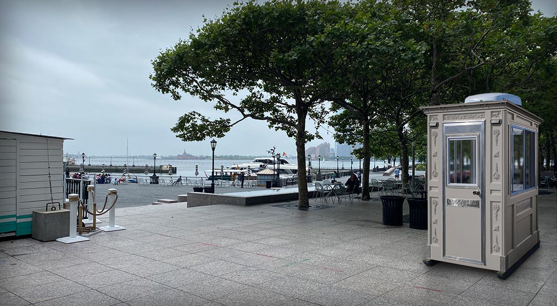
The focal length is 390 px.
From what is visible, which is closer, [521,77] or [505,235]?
[505,235]

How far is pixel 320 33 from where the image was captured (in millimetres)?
13484

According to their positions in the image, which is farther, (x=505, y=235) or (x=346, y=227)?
(x=346, y=227)

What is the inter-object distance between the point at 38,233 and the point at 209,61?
26.2 ft

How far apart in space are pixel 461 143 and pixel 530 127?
90.6 inches

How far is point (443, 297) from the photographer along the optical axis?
17.4 ft

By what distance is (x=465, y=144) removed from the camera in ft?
22.1

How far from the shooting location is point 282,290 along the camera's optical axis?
5.56 meters

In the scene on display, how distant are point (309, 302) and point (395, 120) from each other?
749 inches

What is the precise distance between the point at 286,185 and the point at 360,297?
3163 cm

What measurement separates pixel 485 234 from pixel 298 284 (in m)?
3.24

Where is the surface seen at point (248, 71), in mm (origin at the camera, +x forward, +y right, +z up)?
(15414, -1185, 3237)

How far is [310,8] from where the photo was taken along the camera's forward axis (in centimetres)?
1389

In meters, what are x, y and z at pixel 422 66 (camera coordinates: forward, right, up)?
(16.30, 6.01, 3.61)

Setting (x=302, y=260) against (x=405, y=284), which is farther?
(x=302, y=260)

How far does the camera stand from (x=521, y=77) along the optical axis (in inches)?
782

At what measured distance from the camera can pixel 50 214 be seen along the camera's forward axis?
8.88 metres

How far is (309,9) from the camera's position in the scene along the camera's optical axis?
45.4 feet

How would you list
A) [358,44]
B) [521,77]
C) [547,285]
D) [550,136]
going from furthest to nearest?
[550,136]
[521,77]
[358,44]
[547,285]

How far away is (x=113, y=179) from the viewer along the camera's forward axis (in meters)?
67.7

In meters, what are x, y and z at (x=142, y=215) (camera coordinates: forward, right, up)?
(13.25, -4.60, -2.12)

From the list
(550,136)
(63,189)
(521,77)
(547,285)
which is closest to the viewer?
(547,285)

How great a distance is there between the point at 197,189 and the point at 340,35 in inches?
460
